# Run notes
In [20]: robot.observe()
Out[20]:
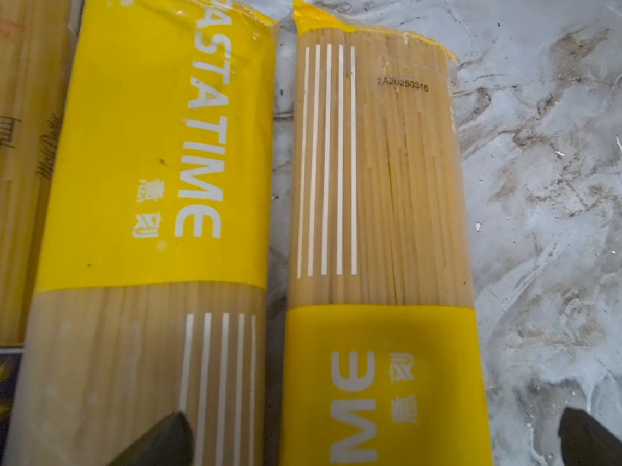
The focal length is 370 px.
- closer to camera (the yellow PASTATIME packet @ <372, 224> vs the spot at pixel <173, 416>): spot at pixel <173, 416>
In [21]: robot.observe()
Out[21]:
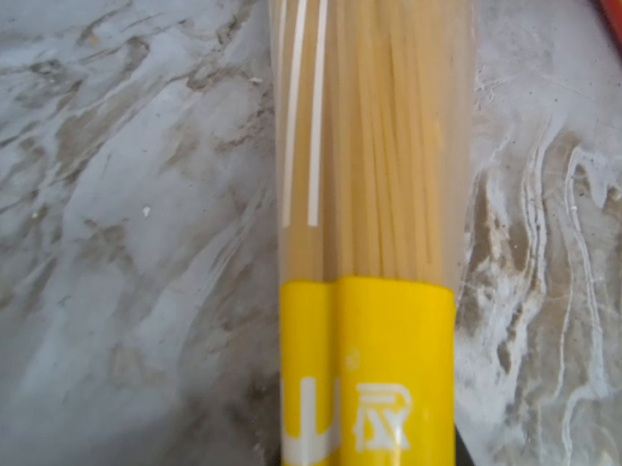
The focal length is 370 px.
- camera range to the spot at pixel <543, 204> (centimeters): 14
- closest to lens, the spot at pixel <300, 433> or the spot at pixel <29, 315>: spot at pixel <300, 433>
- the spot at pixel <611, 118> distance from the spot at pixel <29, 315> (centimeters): 25
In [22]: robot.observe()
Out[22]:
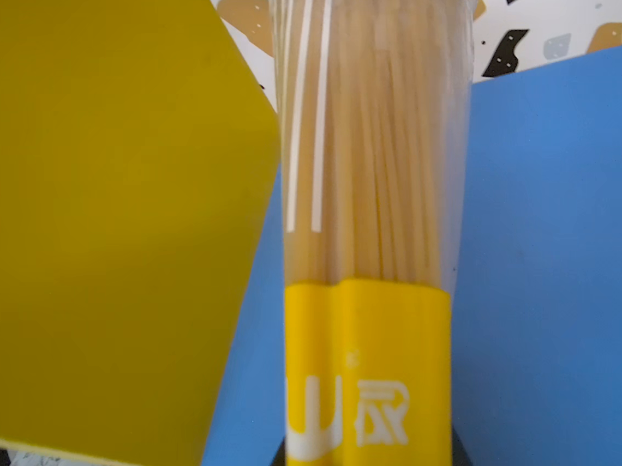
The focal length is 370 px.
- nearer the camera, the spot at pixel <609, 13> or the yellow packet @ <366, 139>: yellow packet @ <366, 139>
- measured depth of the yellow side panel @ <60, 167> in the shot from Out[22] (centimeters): 13
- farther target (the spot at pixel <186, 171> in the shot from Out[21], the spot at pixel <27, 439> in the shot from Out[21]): spot at pixel <186, 171> in the shot from Out[21]
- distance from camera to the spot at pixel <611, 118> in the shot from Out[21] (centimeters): 16
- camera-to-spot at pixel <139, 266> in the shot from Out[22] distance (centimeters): 15
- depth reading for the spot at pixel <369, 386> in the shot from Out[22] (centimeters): 6
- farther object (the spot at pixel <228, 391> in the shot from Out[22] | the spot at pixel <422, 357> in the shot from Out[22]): spot at pixel <228, 391> in the shot from Out[22]
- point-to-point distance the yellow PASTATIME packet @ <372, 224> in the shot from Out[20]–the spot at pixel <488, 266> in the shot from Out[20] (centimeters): 7
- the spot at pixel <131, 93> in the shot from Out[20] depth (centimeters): 16
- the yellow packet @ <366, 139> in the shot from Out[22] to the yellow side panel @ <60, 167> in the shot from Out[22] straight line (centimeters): 10
